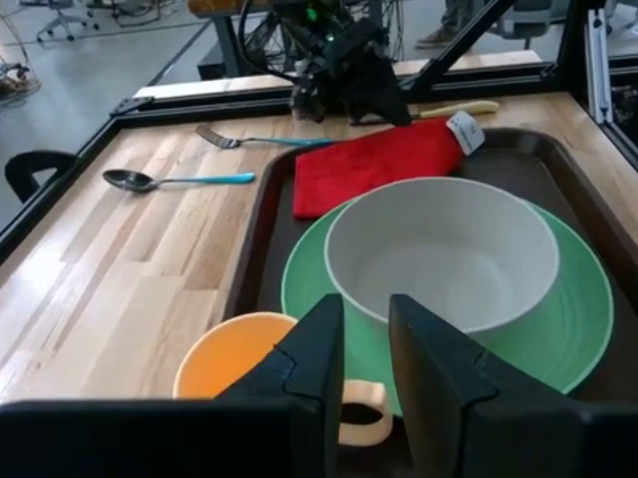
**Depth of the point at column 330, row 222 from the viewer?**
Around 16.5 inches

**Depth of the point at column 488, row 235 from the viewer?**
Around 14.5 inches

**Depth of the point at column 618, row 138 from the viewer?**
Around 20.7 inches

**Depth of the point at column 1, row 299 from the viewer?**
Around 17.6 inches

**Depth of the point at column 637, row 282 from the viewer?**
Around 13.3 inches

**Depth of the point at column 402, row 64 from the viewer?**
Around 30.1 inches

